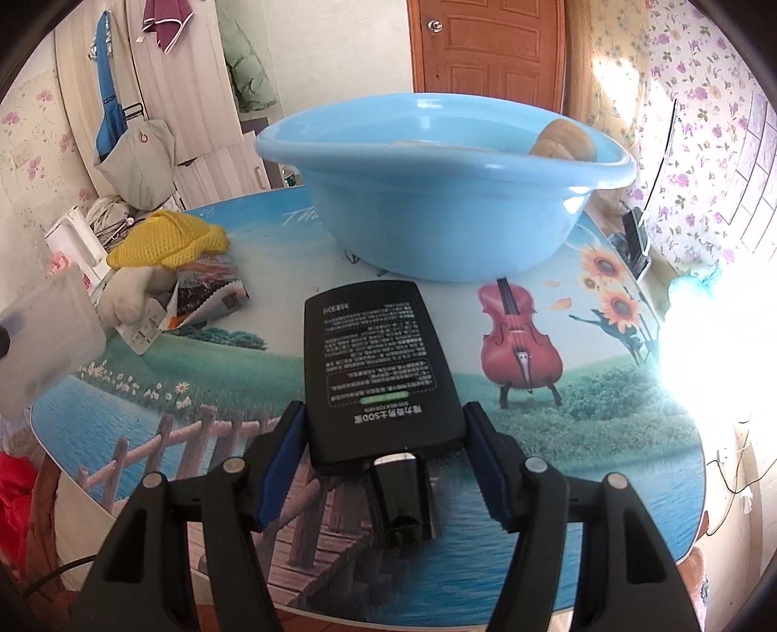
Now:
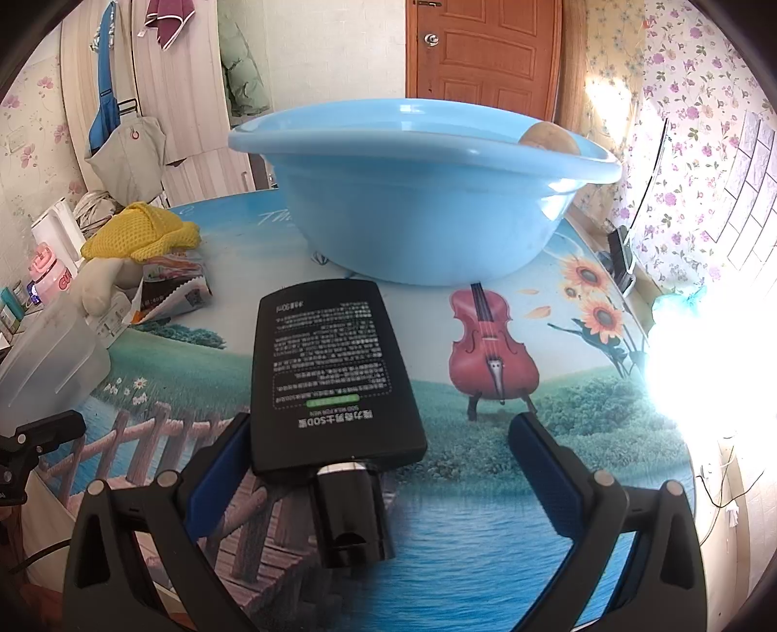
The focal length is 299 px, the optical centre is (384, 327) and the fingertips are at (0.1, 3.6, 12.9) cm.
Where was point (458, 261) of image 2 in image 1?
[485, 259]
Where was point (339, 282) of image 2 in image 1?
[380, 283]
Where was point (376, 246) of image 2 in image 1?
[408, 247]
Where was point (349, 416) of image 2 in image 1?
[400, 411]
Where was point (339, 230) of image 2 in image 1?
[370, 231]
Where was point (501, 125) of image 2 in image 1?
[518, 118]
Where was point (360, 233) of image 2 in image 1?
[392, 235]
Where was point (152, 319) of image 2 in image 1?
[189, 324]
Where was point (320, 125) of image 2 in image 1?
[343, 130]
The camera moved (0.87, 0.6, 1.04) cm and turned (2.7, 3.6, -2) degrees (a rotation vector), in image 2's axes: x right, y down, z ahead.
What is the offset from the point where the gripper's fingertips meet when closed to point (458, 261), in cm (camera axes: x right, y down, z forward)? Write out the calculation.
Match in image 1: (485, 259)
Lens distortion: too large to triangulate
Depth by eye ≈ 14.3 cm
Right of the camera ≈ 3.6 cm
Down from the camera ≈ -3.3 cm
Offset = (right, down, depth) - fingertips = (3.6, -3.3, 14.3) - (0.1, 3.6, 12.9) = (3.5, -6.9, 1.4) cm
Is that point where the fingertips would close? no
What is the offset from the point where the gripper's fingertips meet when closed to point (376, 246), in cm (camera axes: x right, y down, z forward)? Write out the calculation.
Match in image 1: (408, 247)
Lens distortion: small
Corrected for the turn = (408, 247) rotated by (-2.7, -3.6, 2) degrees = (391, 263)
Disparity in y = 263 - 246 = 17 px
Pixels from centre = 263 - 327 = -64 px
Depth = (focal length * move down - pixels from centre * move ahead) / disparity = (299 * 0.6 - (-64) * 1.04) / 17 = (179.4 - (-66.56)) / 17 = 245.96 / 17 = 14.5 cm
Right of the camera = (x - centre x) * depth / focal length = (376 - 384) * 14.5 / 299 = -0.4 cm
Down from the camera = (y - centre y) * depth / focal length = (246 - 327) * 14.5 / 299 = -3.9 cm
Offset = (right, down, depth) - fingertips = (-0.4, -3.9, 14.5) - (0.1, 3.6, 12.9) = (-0.5, -7.5, 1.6) cm
Is that point where the fingertips would close? no
